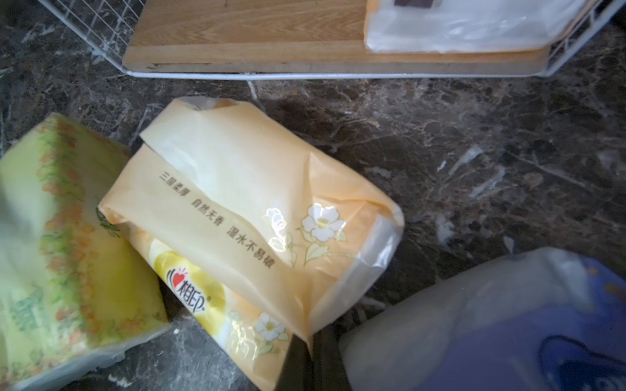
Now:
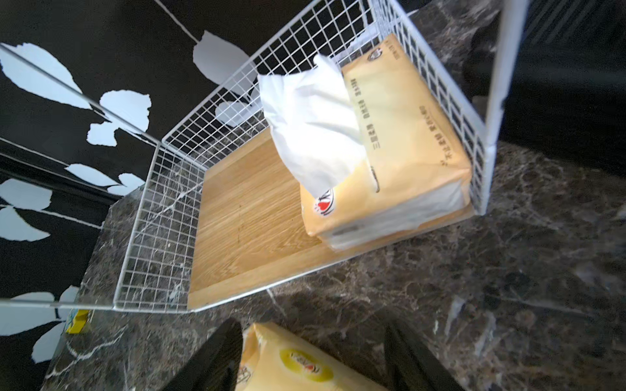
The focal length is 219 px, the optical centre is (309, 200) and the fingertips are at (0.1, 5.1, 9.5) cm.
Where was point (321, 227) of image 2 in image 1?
out of view
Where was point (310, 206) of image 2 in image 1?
out of view
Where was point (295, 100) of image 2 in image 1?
out of view
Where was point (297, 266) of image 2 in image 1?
[306, 56]
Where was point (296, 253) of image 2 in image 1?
[310, 42]
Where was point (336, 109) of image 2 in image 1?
out of view
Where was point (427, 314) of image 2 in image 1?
[438, 153]
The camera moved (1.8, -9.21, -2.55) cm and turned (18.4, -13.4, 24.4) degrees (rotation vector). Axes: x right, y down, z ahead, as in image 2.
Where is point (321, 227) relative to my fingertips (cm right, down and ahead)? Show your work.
In image 1: out of view, so can't triangulate
Estimated depth ≈ 13.5 cm
Right of the camera ≈ 0.7 cm
Down from the camera ≈ 1.5 cm
Offset = (right, down, depth) - fingertips = (0.7, 1.5, 13.5) - (0.1, 5.1, 9.5) = (0.6, -3.6, 4.0) cm
Between the fingers? no
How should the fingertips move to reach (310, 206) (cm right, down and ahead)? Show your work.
In image 1: out of view, so can't triangulate
Estimated depth ≈ 14.4 cm
Right of the camera = (x - centre x) × depth / focal length = (310 - 309) × 14.4 / 219 = 0.1 cm
Down from the camera = (y - centre y) × depth / focal length = (206 - 200) × 14.4 / 219 = 0.4 cm
Offset = (right, down, depth) - fingertips = (0.1, 0.4, 14.4) - (0.1, 5.1, 9.5) = (0.0, -4.7, 4.9) cm
Between the fingers? no
